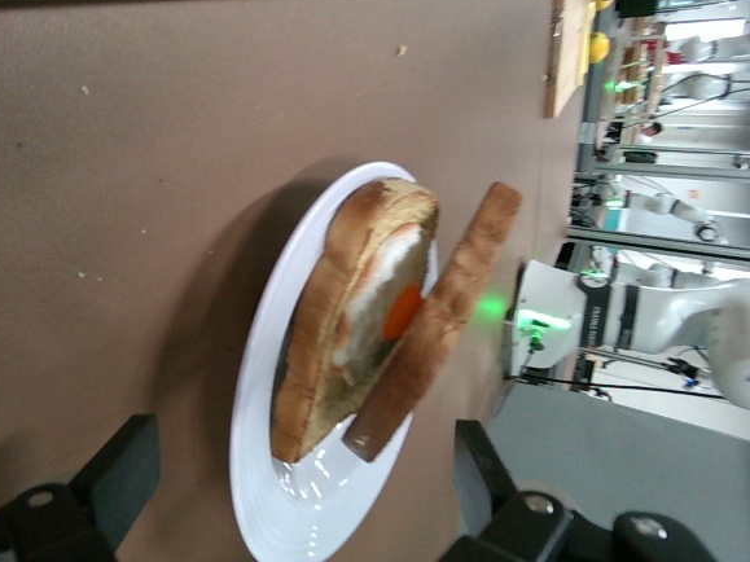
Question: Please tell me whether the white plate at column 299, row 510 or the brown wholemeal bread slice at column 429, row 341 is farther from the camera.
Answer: The white plate

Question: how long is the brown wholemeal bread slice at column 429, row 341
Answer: 15.9 centimetres

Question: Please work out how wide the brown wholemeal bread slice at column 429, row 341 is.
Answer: 2.0 centimetres

